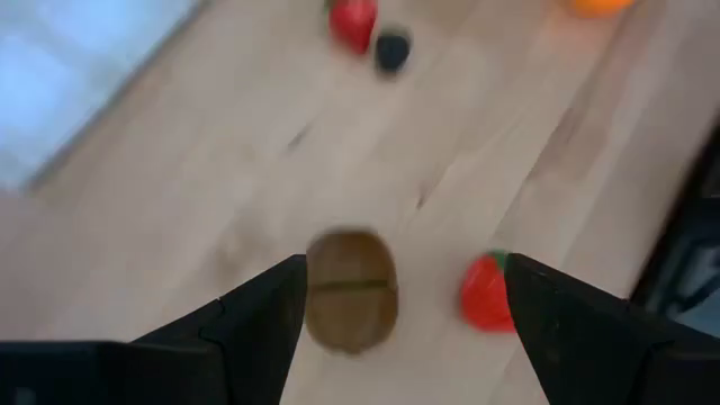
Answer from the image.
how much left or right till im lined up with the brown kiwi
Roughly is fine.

Left by 16 mm.

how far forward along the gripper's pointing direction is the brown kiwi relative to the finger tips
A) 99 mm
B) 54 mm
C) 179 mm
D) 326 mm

B

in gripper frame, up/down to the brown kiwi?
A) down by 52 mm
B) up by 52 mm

A

